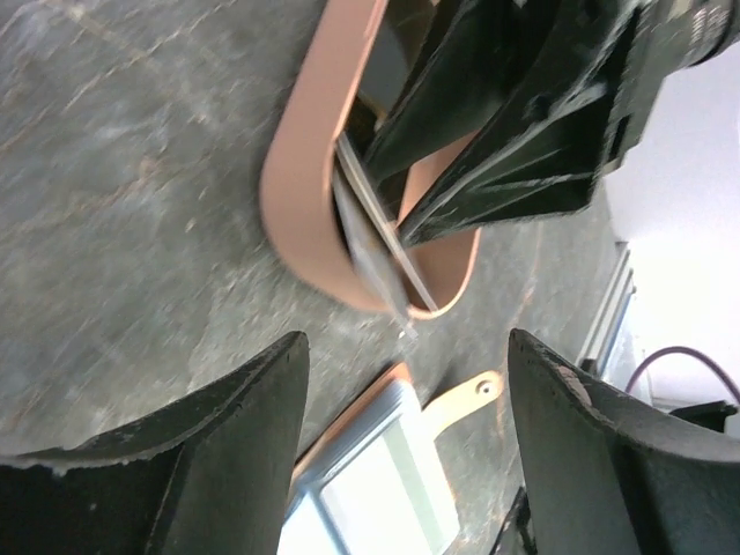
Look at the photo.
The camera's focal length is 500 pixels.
how far away is the spot at pixel column 586, row 187 from the camera in this shot
(a) 129 millimeters
(b) 192 millimeters
(c) 87 millimeters
b
how far away is the spot at pixel column 685, row 291 from the camera in this shot
(a) 1300 millimeters
(b) 619 millimeters
b
how far away is the spot at pixel column 600, row 522 from the camera in this shot
(a) 72 millimeters
(b) 121 millimeters
a
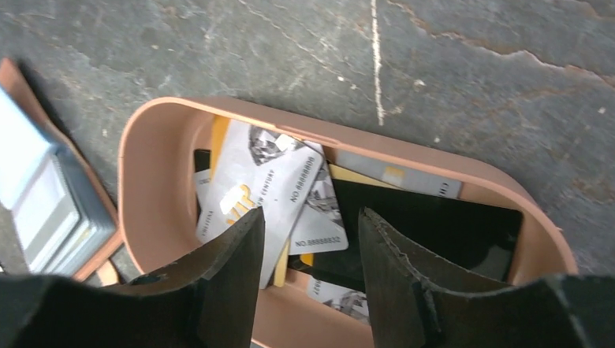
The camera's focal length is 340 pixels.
how far away is the spot at pixel column 56, row 105 from the camera in this shot
(a) 395 millimeters
(b) 154 millimeters
(c) 247 millimeters
(d) 97 millimeters
c
how far away is the spot at pixel column 348, row 205 from the camera in this shot
(a) 94 millimeters
(b) 156 millimeters
b
how far away is the spot at pixel column 47, row 180 from the camera in this shot
(a) 138 millimeters
(b) 241 millimeters
b
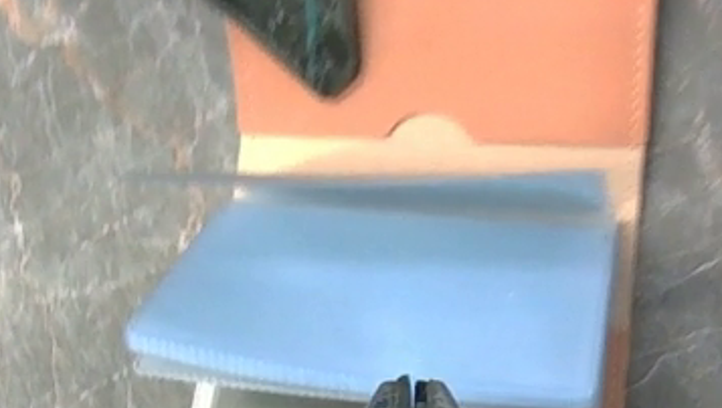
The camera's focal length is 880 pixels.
how far away is the spot at pixel column 435, row 215 from the camera in this shot
(a) 352 millimeters
(b) 1026 millimeters
(c) 207 millimeters
(d) 601 millimeters
c
how far away is the spot at pixel column 183, row 267 from the camera in this shot
(a) 201 millimeters
(b) 25 millimeters
(c) 100 millimeters
(d) 50 millimeters
a
how far away is the spot at pixel column 538, row 33 from the camera in this shot
(a) 439 millimeters
(b) 205 millimeters
b
